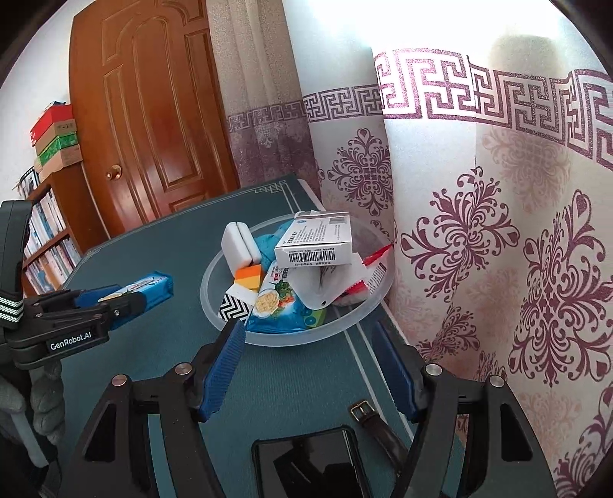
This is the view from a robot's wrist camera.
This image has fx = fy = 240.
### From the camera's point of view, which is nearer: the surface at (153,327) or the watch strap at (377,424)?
watch strap at (377,424)

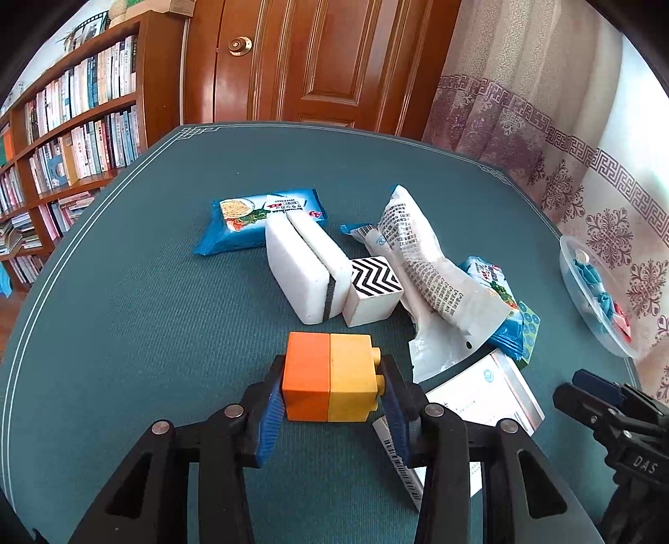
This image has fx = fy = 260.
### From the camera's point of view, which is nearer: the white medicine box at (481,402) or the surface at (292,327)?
white medicine box at (481,402)

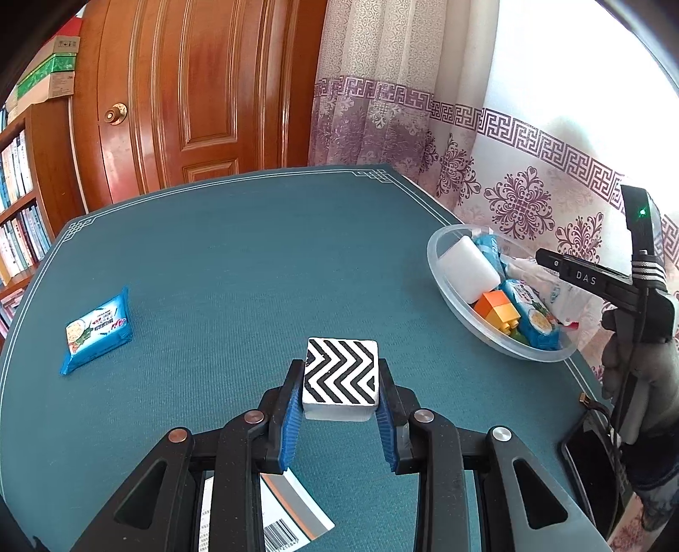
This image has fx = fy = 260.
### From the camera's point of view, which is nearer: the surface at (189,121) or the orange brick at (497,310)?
orange brick at (497,310)

